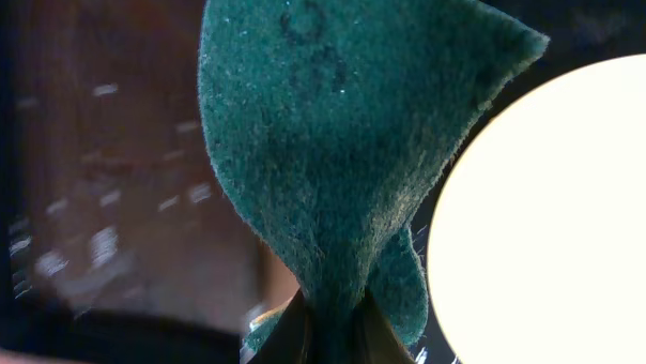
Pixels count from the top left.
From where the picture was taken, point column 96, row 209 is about 23.3 centimeters away.
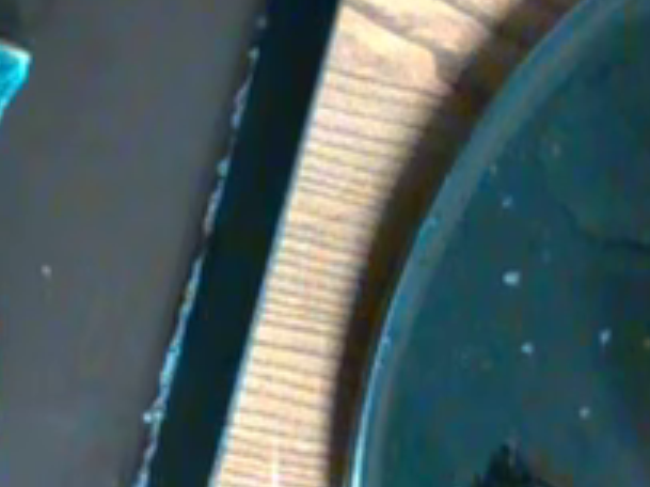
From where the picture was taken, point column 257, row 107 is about 27.6 centimeters away.
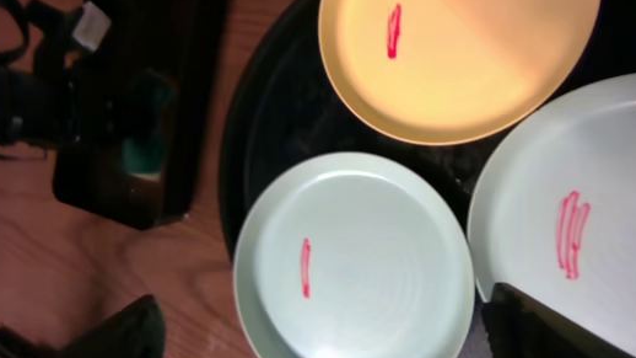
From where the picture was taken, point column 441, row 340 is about 27.9 centimeters away.
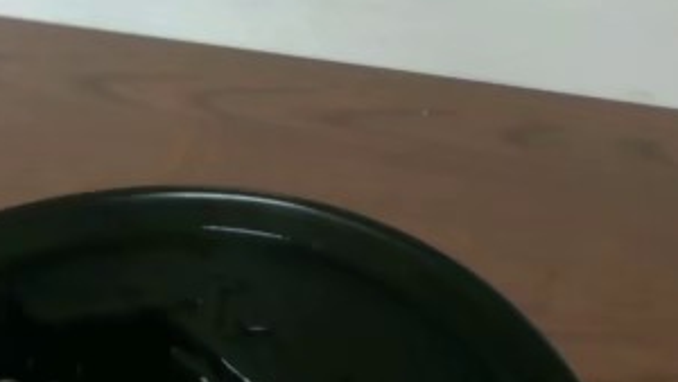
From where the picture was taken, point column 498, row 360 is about 32.8 centimeters away.
